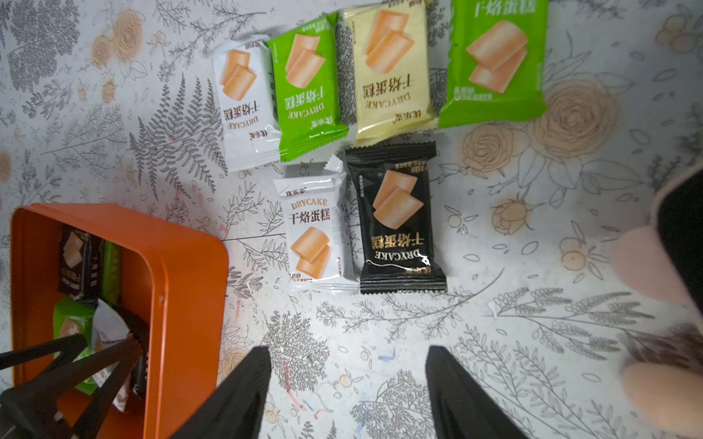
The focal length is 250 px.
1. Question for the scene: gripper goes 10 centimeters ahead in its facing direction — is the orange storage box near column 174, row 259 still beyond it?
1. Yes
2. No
2.
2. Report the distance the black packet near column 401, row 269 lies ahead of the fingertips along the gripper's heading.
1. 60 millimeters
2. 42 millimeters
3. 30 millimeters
1.
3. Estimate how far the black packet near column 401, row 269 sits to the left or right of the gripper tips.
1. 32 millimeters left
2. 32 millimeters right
2.
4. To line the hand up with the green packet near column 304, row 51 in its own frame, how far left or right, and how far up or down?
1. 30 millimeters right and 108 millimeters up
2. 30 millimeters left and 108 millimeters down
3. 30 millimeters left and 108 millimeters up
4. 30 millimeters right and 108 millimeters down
3.
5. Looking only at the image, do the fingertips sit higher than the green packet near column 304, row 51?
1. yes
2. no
2.
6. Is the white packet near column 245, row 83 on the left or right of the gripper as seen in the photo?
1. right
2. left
2.
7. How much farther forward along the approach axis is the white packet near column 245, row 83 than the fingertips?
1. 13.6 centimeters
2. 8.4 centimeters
1.
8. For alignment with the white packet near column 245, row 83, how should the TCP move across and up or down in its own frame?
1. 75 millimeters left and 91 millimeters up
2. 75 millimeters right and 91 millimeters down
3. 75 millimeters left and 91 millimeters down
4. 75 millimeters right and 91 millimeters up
1.
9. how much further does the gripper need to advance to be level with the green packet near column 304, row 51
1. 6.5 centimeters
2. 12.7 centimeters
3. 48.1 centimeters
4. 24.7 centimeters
2.
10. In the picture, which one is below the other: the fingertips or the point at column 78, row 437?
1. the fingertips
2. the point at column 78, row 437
2.
